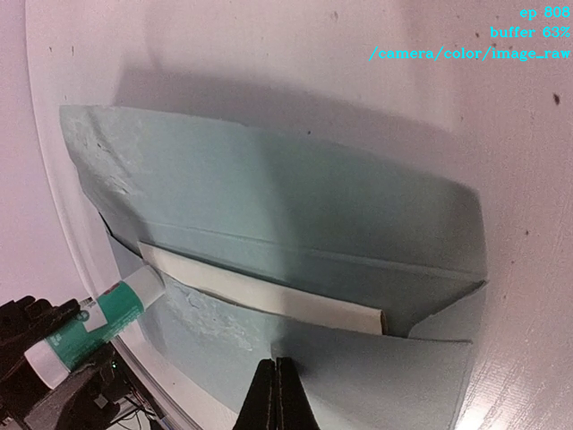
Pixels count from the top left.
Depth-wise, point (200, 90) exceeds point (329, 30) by 0.029 m.
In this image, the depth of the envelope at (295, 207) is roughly 0.067 m.
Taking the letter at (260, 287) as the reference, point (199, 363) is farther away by 0.073 m.
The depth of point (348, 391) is 0.079 m.
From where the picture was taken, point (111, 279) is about 0.253 m away.
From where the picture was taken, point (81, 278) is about 0.526 m away.
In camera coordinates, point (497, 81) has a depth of 0.033 m.
